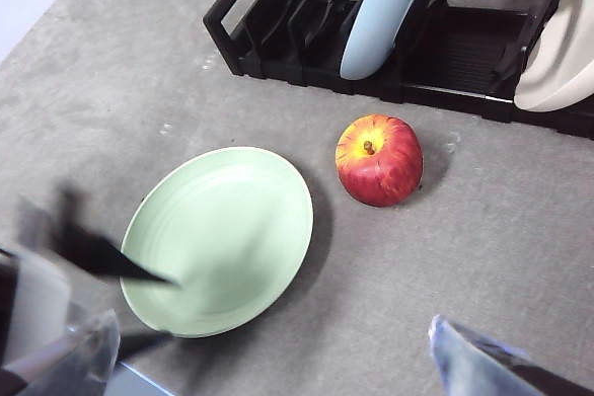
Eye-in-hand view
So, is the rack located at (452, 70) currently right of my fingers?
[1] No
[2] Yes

2

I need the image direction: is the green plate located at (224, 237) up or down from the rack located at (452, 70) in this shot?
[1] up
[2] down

2

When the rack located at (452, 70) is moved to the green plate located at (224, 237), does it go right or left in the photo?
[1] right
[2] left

2

